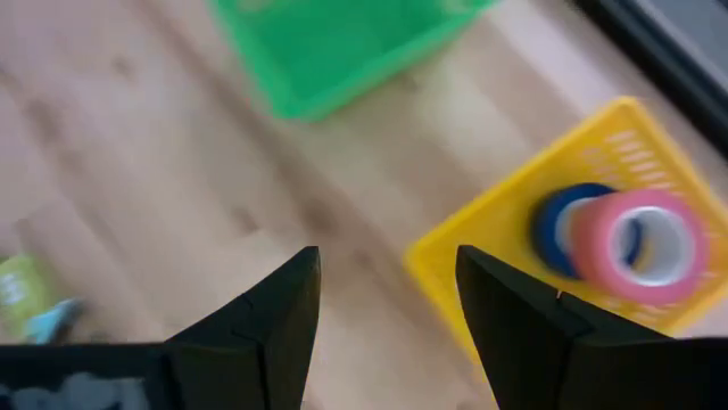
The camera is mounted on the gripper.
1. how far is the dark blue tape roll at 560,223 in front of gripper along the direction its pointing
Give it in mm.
113 mm
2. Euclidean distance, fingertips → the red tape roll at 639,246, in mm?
193 mm
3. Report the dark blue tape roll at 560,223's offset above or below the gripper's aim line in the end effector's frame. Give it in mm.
35 mm down
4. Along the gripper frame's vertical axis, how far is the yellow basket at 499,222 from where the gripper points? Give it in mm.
42 mm down
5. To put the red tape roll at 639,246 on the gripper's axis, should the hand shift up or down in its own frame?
down
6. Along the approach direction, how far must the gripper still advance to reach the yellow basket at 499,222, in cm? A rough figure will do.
13 cm
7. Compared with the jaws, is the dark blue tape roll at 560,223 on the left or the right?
right
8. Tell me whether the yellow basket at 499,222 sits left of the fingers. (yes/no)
no
